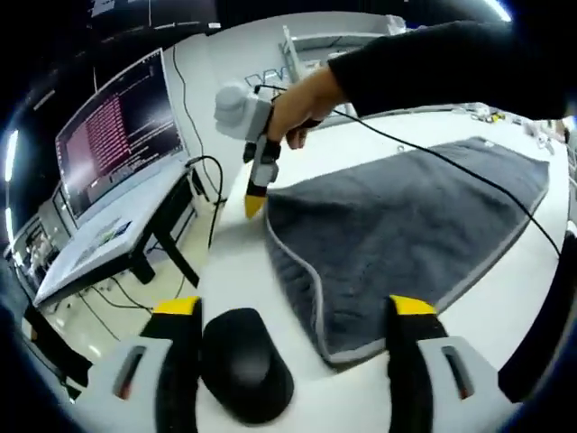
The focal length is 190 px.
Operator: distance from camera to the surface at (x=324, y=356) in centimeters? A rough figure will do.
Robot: 10 centimeters
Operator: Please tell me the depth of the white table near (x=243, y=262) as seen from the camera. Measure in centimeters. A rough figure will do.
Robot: 22 centimeters
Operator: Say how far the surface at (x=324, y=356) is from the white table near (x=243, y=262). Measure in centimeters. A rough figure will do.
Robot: 15 centimeters
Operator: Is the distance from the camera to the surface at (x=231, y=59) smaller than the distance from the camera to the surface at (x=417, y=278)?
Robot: no
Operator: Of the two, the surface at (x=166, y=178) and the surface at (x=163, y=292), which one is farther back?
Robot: the surface at (x=163, y=292)
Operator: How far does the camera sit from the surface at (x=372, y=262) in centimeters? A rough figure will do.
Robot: 17 centimeters
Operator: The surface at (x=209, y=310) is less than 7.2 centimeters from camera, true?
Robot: no
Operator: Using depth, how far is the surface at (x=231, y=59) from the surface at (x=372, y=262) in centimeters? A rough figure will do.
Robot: 299 centimeters
